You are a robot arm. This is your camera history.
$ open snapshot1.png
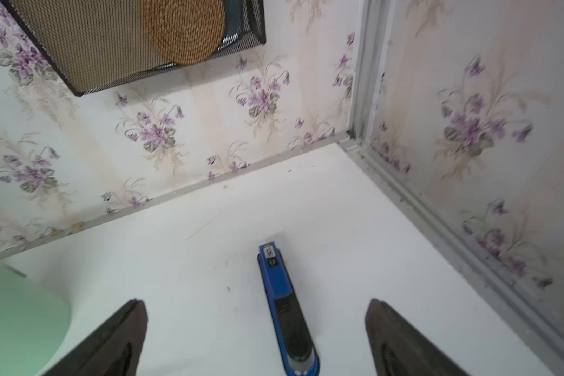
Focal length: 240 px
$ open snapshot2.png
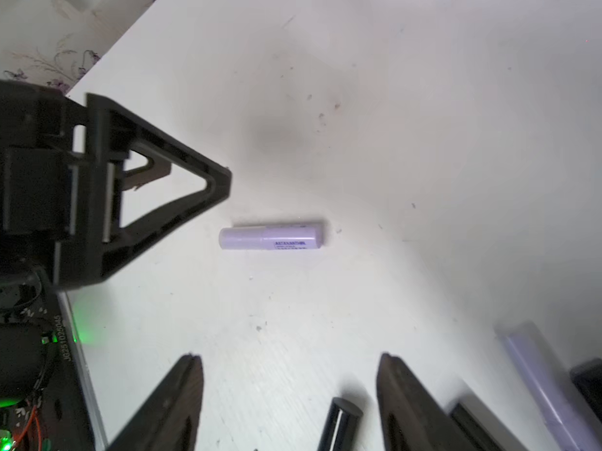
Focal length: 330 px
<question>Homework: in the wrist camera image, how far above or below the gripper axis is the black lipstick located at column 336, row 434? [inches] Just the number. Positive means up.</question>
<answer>-4.6</answer>
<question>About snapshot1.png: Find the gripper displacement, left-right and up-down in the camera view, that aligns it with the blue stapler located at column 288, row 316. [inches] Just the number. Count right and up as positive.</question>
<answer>1.5, -6.0</answer>
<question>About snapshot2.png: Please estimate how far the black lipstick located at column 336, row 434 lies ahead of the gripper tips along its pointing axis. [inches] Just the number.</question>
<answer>1.9</answer>
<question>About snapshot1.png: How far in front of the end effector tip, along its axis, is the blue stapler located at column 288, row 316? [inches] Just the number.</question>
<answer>4.2</answer>
